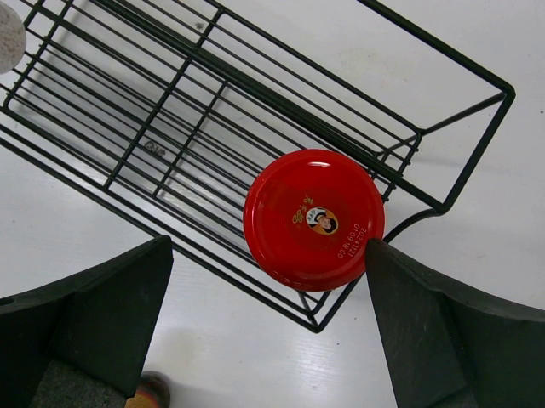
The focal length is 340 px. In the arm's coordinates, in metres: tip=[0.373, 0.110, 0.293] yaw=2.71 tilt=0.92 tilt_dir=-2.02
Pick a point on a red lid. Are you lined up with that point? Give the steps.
Red lid: at (315, 210)
Where the gripper would land if it went straight down: (266, 244)
Gap right in the image ≈ 0.022 m
Gap up in the image ≈ 0.015 m
Image right, in the arm's axes = (cos(yaw), sin(yaw)) = (cos(2.71), sin(2.71)) = (-0.908, 0.418)
Image up, in the arm's axes = (-sin(yaw), cos(yaw)) = (-0.418, -0.908)
Move = gap right × image right + gap up × image up = 0.022 × (-0.908, 0.418) + 0.015 × (-0.418, -0.908) = (-0.026, -0.004) m
Goal = tip + move = (0.373, 0.110) + (-0.026, -0.004) = (0.347, 0.106) m
Distance to move = √((-0.026)² + (-0.004)²) = 0.026 m
Lined up (within 0.02 m)? 0.026 ≥ 0.02, so no
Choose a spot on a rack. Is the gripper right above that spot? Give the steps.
Rack: at (190, 133)
Where the gripper would land if it went straight down: (266, 244)
Gap right in the image ≈ -0.103 m
Gap up in the image ≈ 0.119 m
Image right, in the arm's axes = (cos(yaw), sin(yaw)) = (cos(2.71), sin(2.71)) = (-0.908, 0.418)
Image up, in the arm's axes = (-sin(yaw), cos(yaw)) = (-0.418, -0.908)
Move = gap right × image right + gap up × image up = -0.103 × (-0.908, 0.418) + 0.119 × (-0.418, -0.908) = (0.044, -0.151) m
Goal = tip + move = (0.373, 0.110) + (0.044, -0.151) = (0.417, -0.041) m
Distance to move = √(0.044² + (-0.151)²) = 0.157 m
Lined up (within 0.02 m)? 0.157 ≥ 0.02, so no
